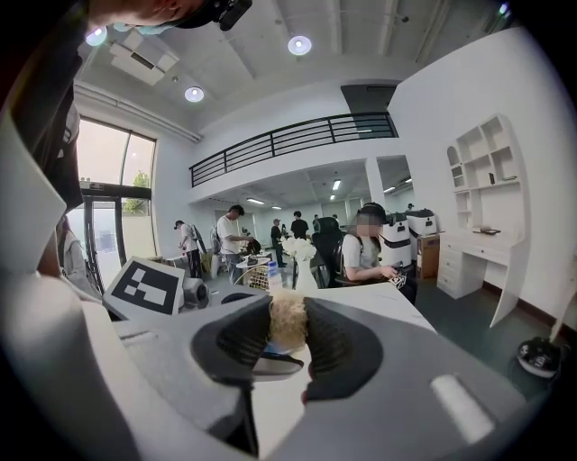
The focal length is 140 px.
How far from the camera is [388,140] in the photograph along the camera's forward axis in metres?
2.33

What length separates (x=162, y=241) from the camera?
115.74 inches

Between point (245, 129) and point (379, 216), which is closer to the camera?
point (379, 216)

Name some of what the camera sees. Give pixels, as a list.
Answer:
- tan bristly brush (287, 320)

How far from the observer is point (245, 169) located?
3.23m

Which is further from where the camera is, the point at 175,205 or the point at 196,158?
the point at 196,158

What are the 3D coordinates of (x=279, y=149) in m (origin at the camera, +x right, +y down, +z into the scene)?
(-0.236, -2.027, 3.138)

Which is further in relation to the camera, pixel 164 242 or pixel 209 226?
pixel 209 226

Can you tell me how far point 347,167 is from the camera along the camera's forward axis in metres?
3.48

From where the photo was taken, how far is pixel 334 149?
8.771ft

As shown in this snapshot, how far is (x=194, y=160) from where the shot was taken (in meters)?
3.93

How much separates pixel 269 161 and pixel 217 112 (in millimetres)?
2980

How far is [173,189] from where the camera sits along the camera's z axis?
332.3 centimetres

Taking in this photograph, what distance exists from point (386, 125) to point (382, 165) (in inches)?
44.18

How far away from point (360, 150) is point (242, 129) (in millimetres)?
3266

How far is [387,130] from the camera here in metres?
2.46

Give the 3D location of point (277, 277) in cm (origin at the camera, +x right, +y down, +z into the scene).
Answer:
(-5.9, 23.3, 64.1)

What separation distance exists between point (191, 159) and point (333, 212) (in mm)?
6100
